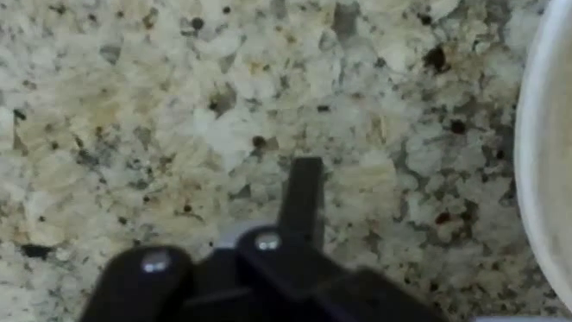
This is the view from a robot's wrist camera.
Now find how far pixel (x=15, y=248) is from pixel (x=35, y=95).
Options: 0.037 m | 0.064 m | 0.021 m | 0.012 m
0.064 m
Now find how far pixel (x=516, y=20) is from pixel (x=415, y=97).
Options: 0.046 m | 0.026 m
0.046 m
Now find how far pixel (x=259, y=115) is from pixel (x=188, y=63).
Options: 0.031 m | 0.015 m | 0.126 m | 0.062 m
0.031 m
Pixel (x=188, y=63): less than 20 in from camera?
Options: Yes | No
Yes
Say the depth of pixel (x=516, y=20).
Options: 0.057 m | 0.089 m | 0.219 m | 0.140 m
0.219 m
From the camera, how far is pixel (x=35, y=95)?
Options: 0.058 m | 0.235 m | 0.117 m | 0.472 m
0.235 m
